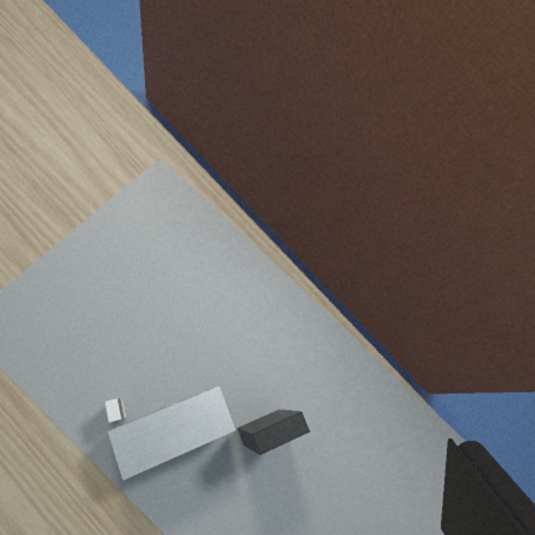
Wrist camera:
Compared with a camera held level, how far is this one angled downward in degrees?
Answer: 70 deg.
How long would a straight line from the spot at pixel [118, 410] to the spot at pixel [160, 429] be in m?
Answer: 0.042 metres.
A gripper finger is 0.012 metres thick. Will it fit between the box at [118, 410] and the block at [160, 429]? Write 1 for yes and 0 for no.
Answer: 0
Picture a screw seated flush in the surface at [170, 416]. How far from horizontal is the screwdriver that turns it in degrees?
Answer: 90 deg.
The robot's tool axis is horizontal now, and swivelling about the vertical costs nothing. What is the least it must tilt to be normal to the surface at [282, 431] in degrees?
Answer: 90 deg.
